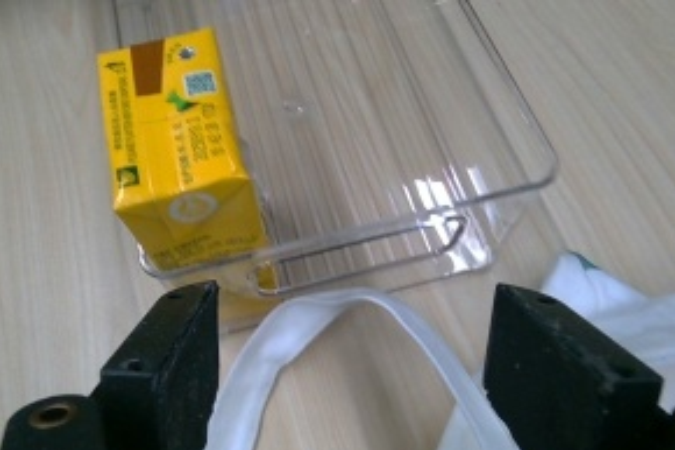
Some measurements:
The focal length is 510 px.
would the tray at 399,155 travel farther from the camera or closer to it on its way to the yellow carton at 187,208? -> Closer.
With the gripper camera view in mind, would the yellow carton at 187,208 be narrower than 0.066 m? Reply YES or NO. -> YES.
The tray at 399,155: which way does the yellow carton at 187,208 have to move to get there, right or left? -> Right.
